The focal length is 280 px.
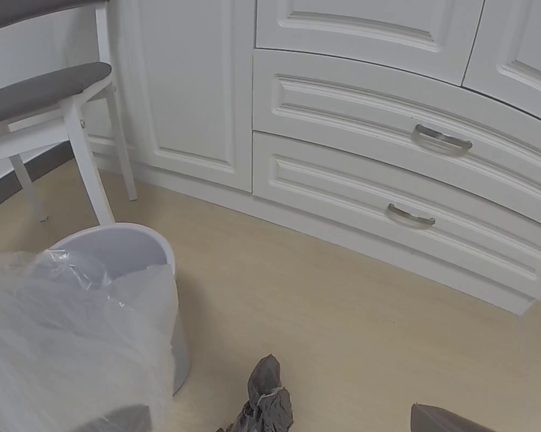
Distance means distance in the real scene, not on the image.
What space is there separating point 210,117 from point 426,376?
0.760 meters

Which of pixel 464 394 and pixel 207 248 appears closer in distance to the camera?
pixel 464 394

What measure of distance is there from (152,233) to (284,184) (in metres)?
0.398

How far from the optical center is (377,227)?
64.4 cm

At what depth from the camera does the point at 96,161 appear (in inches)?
41.84

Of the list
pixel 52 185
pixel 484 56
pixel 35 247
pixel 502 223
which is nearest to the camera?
pixel 484 56

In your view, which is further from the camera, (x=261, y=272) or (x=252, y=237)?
(x=252, y=237)

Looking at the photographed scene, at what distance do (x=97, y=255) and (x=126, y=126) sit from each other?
613mm

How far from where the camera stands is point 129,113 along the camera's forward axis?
81.6cm

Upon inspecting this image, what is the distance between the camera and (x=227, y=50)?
1.918 feet

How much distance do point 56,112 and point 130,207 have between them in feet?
1.681

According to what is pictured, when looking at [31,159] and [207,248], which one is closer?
[207,248]

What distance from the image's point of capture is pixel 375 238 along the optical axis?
67.0 centimetres

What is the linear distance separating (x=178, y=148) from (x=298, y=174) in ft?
1.230

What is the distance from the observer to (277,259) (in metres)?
0.692

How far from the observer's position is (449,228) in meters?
0.550

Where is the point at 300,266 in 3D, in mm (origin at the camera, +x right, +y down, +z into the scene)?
(72, 122, 671)

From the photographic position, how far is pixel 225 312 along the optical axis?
1.815 ft

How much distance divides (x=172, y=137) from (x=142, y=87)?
0.169m

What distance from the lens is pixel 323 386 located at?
1.397 feet

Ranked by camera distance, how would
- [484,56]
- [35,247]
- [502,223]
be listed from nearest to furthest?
[484,56] < [502,223] < [35,247]

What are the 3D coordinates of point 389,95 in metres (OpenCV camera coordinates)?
(0.213, -0.227, 0.484)

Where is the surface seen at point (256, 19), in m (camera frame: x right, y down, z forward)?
(-0.030, -0.403, 0.529)
